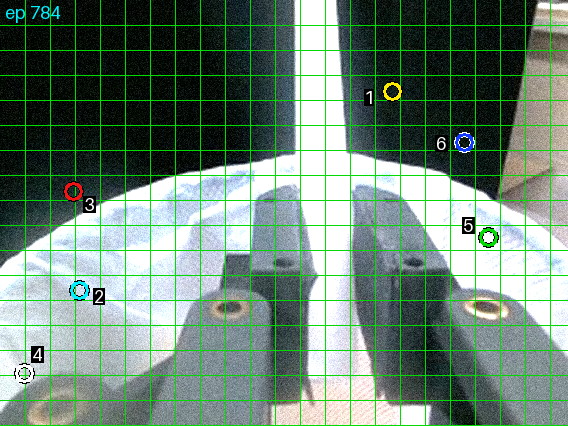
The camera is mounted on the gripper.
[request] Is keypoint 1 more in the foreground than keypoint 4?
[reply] no
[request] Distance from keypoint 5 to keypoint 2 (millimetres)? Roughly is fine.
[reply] roughly 191mm
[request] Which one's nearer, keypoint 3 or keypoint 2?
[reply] keypoint 2
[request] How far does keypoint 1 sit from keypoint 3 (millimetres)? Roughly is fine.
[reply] roughly 1005mm
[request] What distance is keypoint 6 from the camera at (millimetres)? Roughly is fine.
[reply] roughly 1481mm
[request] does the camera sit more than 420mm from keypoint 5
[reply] no
